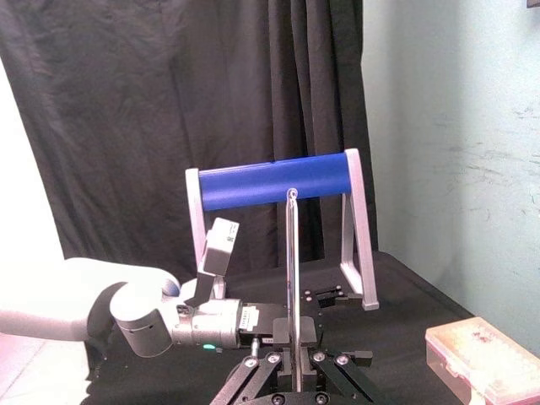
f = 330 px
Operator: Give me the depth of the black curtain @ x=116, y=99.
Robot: Seen from the camera, the black curtain @ x=116, y=99 lies at a depth of 49.0in.
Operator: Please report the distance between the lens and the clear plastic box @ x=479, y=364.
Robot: In this image, the depth of the clear plastic box @ x=479, y=364 is roughly 14.8in.
